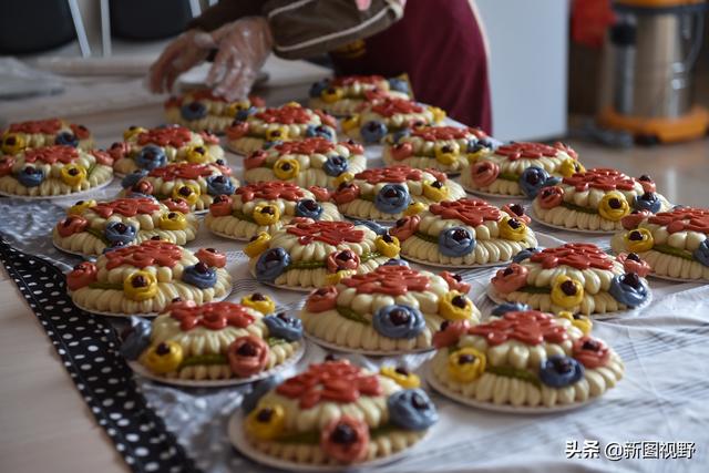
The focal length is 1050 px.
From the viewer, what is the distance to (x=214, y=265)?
162cm

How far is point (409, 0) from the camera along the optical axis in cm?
274

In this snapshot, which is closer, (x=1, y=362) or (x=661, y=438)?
(x=661, y=438)

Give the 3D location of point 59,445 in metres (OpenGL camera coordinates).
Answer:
(-0.34, -0.24, -1.19)

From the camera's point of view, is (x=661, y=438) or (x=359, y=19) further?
(x=359, y=19)

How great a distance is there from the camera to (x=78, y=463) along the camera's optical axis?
1149 millimetres

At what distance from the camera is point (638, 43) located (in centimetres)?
498

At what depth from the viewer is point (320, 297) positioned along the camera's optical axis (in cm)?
142

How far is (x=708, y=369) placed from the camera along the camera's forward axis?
50.6 inches

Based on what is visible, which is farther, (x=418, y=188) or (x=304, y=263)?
(x=418, y=188)

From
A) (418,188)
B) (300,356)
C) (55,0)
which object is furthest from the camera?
(55,0)

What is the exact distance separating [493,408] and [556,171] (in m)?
0.88

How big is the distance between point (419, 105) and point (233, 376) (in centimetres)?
131

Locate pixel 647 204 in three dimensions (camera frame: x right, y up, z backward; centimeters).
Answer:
(49, 5, -176)

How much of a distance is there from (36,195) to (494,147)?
0.94 m

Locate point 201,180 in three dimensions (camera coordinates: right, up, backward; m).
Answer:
(-0.30, 0.11, -2.02)

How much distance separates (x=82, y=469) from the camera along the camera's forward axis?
1.14 m

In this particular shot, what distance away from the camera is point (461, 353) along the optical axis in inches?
48.3

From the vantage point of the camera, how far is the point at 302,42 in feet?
8.16

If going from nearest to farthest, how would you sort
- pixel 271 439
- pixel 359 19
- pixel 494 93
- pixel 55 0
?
pixel 271 439
pixel 359 19
pixel 55 0
pixel 494 93

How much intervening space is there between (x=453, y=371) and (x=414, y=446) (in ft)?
0.40

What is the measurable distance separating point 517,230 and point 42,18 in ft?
8.21

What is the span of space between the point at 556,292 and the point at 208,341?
0.48 metres
